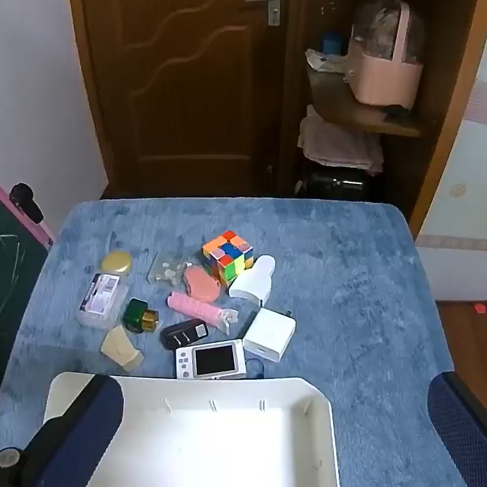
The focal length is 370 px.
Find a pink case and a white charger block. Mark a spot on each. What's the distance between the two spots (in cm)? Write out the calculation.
Pink case: at (195, 306), depth ≈ 50.1 cm
White charger block: at (269, 334), depth ≈ 47.0 cm
Offset across the image ≈ 10.9 cm
Depth offset = 50.1 − 47.0 = 3.1 cm
Straight-line distance = √(offset across the image² + depth offset²) = √(10.9² + 3.1²) = 11.3 cm
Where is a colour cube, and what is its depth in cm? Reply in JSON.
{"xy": [227, 257], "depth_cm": 52.0}
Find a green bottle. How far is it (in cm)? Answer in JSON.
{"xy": [140, 315], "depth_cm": 47.3}
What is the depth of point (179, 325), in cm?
47.4
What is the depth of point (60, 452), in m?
0.069
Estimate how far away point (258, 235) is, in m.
0.619
